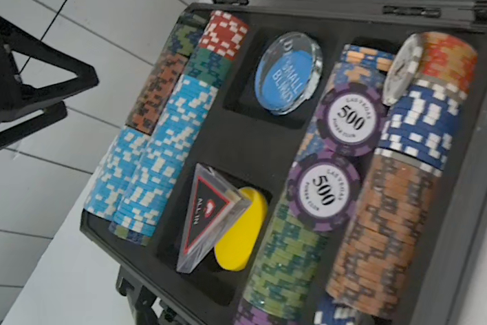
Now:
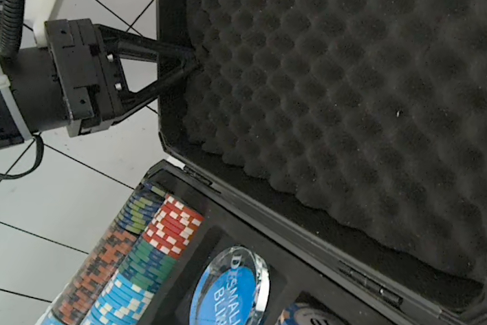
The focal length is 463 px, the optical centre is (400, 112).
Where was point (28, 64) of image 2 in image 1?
moved
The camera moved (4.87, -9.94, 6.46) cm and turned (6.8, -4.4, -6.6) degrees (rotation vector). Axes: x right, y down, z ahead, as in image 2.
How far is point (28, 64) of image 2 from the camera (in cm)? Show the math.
In image 1: it moved, so can't triangulate
Depth by eye ~ 30.8 cm
